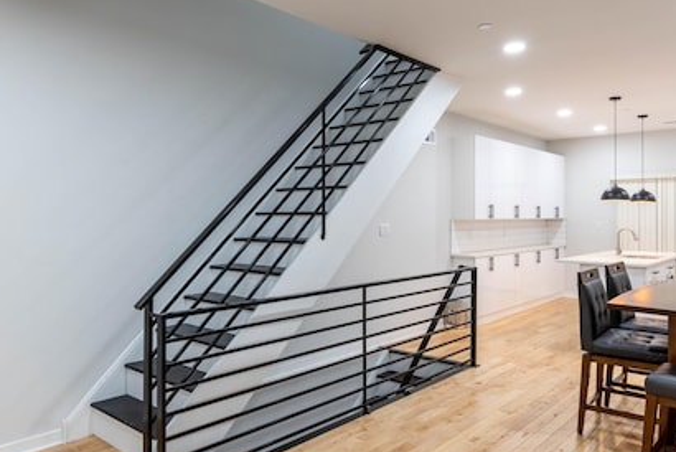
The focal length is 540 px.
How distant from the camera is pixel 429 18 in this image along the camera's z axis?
3580 mm

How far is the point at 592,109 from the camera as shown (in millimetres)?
6584

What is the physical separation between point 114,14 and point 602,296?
12.4ft

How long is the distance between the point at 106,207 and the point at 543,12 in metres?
3.08

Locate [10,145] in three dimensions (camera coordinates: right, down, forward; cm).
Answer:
(-189, -46, 302)

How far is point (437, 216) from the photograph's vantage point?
664 centimetres

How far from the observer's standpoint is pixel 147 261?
3.71 m

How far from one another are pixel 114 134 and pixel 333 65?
2.32 m

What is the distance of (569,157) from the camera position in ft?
29.7

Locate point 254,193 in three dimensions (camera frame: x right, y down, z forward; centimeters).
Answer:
(-70, -27, 446)

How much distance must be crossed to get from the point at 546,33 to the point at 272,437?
11.5ft

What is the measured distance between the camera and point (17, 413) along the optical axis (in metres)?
3.12

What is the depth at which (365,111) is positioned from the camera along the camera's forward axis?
16.5 feet

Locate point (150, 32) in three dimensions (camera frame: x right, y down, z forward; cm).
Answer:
(-130, -134, 365)

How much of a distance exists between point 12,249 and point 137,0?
5.97ft

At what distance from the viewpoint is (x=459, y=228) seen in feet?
23.1

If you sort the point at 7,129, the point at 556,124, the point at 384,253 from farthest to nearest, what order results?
the point at 556,124 > the point at 384,253 > the point at 7,129

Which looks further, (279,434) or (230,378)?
(279,434)

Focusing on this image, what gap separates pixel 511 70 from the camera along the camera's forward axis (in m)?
4.83

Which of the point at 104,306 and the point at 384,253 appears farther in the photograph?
the point at 384,253

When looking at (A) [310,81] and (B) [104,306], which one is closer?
(B) [104,306]

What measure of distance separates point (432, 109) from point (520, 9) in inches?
52.8

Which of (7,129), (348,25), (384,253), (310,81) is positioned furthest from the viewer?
(384,253)
